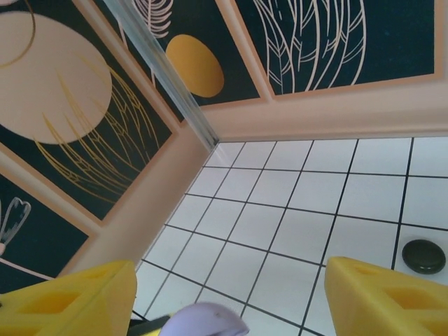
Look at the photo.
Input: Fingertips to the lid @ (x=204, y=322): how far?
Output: 43 millimetres.
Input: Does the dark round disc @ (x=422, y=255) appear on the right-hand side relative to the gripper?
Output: Yes.
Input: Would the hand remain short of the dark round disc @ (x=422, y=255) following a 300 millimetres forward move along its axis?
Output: No.
